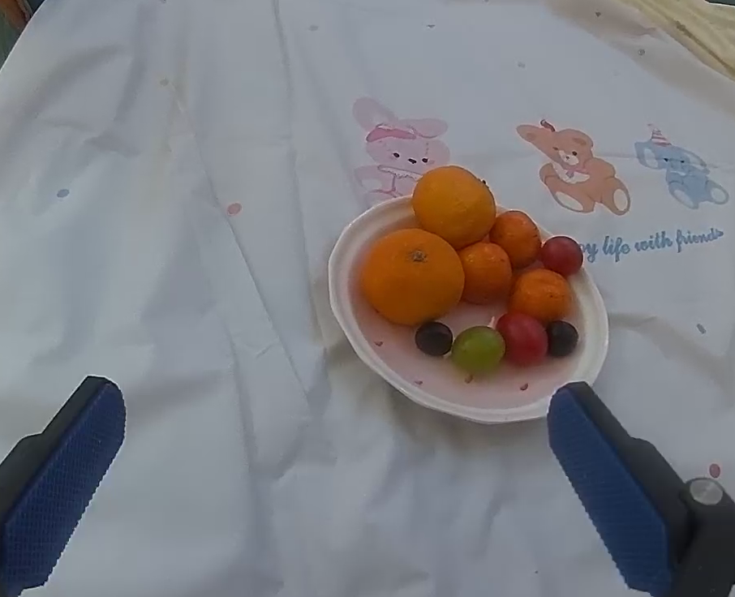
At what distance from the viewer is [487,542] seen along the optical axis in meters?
0.240

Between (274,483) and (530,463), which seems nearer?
(274,483)

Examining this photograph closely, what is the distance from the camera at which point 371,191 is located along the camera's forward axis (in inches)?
15.34

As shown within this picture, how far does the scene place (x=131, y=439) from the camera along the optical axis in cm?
22.4

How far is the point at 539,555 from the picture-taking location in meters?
0.237

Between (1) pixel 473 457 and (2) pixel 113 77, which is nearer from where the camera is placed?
(1) pixel 473 457

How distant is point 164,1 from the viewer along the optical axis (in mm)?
490

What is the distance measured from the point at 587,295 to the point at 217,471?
0.901 ft

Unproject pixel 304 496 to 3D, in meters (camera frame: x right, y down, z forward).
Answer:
(-0.030, 0.101, 0.238)

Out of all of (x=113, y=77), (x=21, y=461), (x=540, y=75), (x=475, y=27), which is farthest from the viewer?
(x=475, y=27)

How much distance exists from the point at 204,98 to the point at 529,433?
0.381 m

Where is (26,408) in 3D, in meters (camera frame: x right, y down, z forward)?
(-0.174, 0.063, 0.211)

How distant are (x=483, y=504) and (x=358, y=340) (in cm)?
11.9

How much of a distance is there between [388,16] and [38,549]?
2.190ft

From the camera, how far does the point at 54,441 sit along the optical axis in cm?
7.9

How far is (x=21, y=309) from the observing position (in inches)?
9.68

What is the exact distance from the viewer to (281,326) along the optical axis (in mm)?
297

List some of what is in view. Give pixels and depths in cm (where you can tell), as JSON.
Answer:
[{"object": "white plate", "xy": [502, 409]}, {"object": "white sheet", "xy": [185, 224], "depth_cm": 32.1}]
